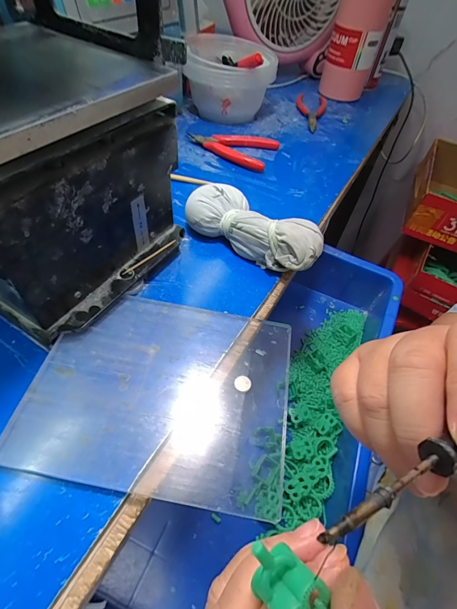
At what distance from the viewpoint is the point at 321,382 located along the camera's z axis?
384mm

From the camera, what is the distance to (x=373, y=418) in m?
0.135

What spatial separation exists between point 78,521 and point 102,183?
0.198 metres

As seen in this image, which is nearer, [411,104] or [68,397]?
[68,397]

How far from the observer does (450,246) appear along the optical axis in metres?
0.631

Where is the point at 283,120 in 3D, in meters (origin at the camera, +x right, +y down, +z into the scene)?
(0.087, -0.291, 0.509)

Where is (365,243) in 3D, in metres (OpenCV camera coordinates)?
(0.434, -0.193, 1.018)

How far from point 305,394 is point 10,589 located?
11.65 inches

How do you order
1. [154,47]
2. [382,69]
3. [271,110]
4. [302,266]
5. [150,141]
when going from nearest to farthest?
1. [154,47]
2. [150,141]
3. [302,266]
4. [271,110]
5. [382,69]

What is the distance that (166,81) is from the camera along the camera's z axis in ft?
0.654

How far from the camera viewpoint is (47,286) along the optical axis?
212mm

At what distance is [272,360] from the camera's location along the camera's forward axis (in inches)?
9.51

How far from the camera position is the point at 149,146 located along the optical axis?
227 millimetres

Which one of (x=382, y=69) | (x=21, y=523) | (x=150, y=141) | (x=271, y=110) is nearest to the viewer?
(x=21, y=523)

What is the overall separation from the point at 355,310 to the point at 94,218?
0.366m

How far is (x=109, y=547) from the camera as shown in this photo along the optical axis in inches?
6.79

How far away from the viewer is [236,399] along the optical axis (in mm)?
222

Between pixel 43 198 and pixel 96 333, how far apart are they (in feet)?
0.339

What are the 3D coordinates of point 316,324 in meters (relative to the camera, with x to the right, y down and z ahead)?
(0.120, 0.027, 0.438)

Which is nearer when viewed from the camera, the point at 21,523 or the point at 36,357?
the point at 21,523

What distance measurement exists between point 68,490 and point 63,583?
41 mm

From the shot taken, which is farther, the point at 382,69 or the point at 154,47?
the point at 382,69

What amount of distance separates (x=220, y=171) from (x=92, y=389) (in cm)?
30.5
